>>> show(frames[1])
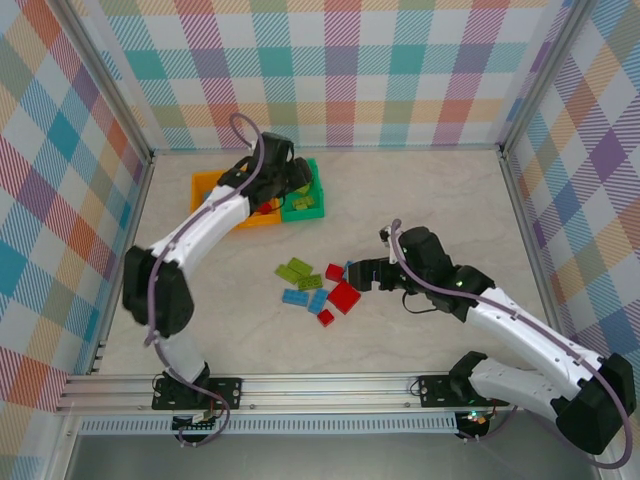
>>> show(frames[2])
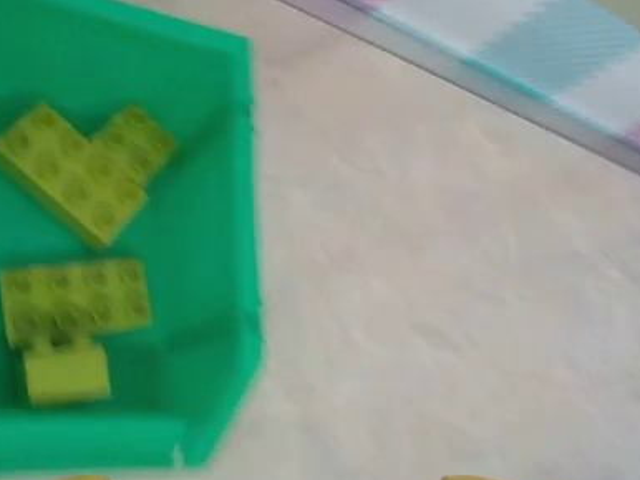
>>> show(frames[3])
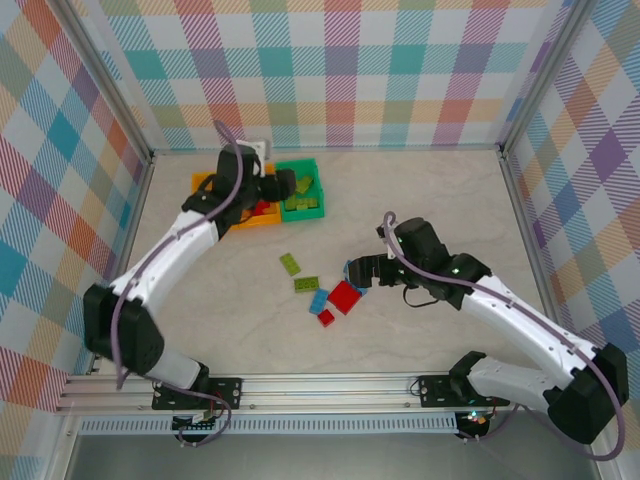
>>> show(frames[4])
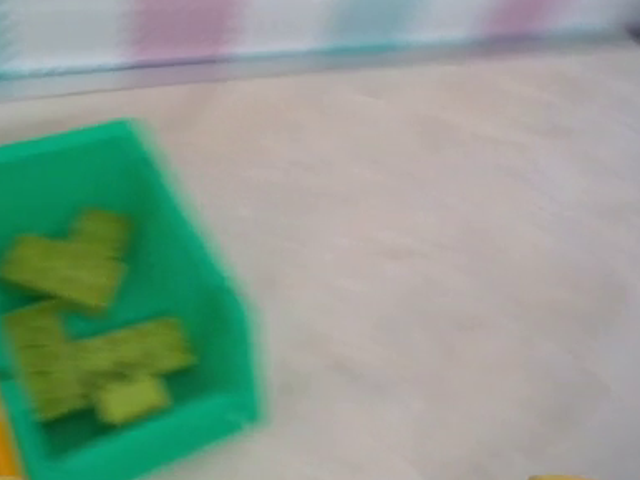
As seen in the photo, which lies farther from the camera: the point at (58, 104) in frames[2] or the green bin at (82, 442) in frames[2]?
The point at (58, 104) in frames[2]
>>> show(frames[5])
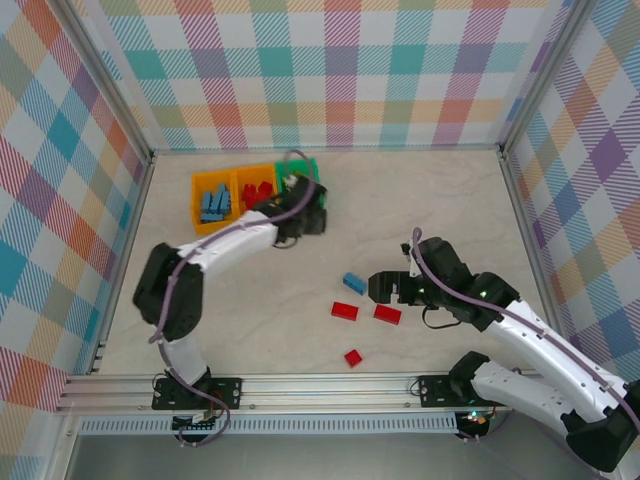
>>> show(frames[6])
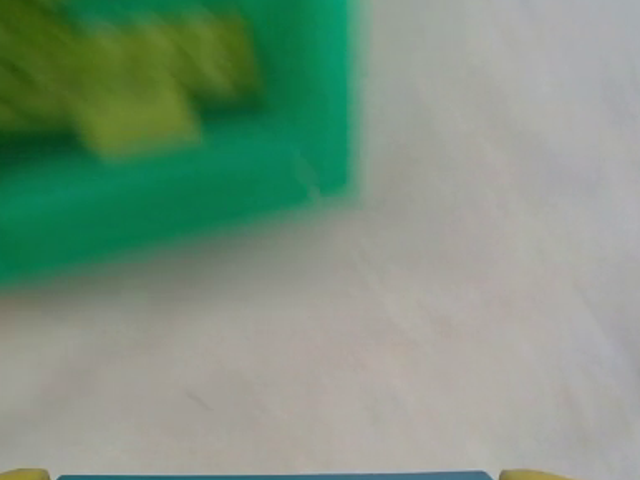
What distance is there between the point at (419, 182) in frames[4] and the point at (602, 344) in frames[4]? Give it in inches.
7.1 inches
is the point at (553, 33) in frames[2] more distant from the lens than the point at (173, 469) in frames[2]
Yes
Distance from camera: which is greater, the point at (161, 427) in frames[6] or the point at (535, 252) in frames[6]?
The point at (535, 252) in frames[6]
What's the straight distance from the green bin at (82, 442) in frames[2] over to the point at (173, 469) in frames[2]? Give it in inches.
1.7 inches
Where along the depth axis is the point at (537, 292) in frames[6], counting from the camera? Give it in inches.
9.1 inches
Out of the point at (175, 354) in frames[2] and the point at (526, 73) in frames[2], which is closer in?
The point at (175, 354) in frames[2]
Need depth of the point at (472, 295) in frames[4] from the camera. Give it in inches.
18.6 inches
